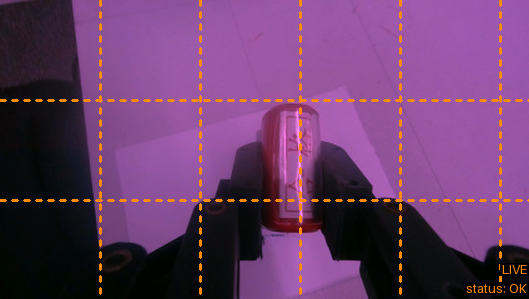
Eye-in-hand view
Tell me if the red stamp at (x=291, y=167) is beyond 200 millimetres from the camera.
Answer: no
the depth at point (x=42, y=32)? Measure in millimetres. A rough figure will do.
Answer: 813 millimetres
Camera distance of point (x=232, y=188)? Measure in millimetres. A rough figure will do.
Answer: 76 millimetres
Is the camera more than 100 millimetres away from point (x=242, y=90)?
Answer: yes
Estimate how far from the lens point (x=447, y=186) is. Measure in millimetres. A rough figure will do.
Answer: 167 millimetres
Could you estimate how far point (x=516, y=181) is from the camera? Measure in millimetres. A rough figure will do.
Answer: 172 millimetres
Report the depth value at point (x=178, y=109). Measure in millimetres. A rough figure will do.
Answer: 169 millimetres
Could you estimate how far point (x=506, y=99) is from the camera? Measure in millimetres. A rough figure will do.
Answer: 191 millimetres
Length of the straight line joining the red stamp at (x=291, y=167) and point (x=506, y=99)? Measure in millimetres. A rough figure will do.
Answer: 195 millimetres
